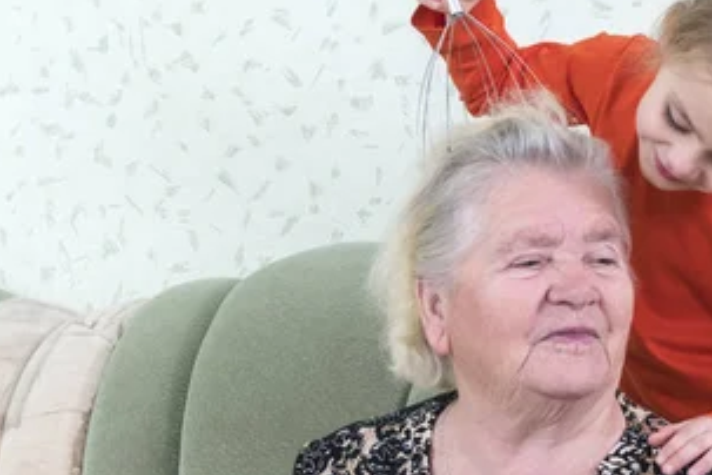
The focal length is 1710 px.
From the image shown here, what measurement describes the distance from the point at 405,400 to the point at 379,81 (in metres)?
0.55

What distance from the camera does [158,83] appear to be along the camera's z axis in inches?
99.4

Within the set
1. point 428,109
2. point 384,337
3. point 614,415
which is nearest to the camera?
point 614,415

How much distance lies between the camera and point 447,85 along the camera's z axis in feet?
7.41

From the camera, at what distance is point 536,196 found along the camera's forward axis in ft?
5.40

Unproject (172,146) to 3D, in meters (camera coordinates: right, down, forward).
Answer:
(-0.27, -0.13, 2.53)

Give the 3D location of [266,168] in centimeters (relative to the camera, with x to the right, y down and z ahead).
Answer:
(-13, -10, 247)

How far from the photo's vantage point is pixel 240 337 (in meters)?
2.12

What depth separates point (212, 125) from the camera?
2.50m

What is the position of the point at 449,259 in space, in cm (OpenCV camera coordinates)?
(9, 2, 168)

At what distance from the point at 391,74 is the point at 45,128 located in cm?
56

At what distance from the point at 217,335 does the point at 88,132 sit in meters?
0.56

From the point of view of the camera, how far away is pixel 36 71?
2603mm

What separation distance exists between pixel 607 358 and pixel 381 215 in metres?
0.88

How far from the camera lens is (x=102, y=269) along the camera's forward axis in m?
2.60

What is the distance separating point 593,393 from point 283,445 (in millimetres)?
565

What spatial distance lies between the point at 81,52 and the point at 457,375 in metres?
1.09

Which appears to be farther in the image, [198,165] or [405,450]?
[198,165]

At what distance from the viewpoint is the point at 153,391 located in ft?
7.04

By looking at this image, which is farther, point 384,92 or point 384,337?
point 384,92

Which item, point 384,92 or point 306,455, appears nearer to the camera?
point 306,455

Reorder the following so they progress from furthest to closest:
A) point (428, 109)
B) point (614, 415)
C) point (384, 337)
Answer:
point (428, 109) → point (384, 337) → point (614, 415)

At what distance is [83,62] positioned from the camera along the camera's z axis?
2568 millimetres
